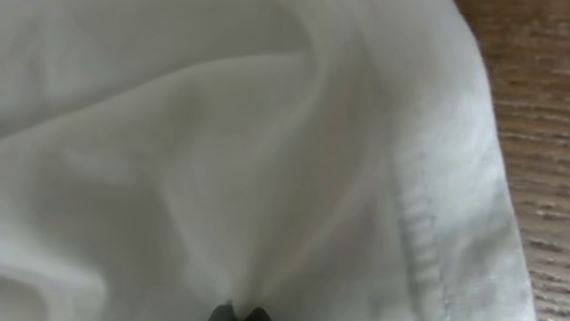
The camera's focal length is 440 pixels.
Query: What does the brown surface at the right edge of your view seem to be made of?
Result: Wood, or something wood-grained
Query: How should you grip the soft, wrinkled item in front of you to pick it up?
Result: Pinch a fold or its edge
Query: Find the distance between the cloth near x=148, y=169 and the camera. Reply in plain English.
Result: Close to 9.9 cm.
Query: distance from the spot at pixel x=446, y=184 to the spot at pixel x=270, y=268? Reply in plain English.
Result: approx 4.0 cm
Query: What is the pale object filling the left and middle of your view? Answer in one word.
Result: Cloth
